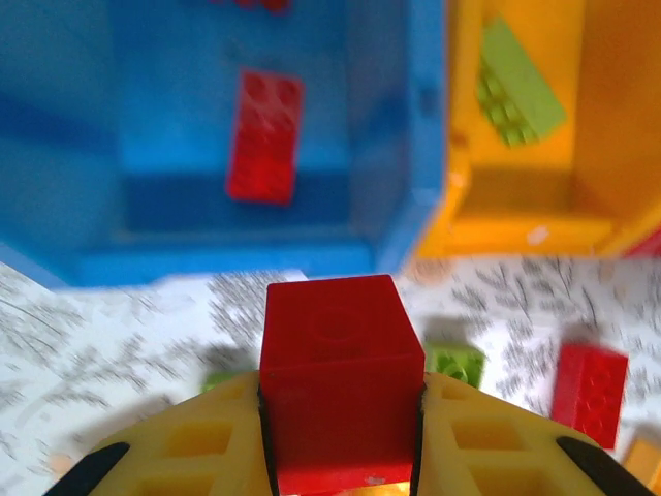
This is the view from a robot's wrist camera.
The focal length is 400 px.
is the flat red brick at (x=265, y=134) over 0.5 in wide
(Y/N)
Y
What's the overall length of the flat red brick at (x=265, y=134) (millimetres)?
64
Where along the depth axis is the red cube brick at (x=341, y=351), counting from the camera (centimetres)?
8
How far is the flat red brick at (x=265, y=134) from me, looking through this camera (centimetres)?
20
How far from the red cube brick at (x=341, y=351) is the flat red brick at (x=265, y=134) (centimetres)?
15
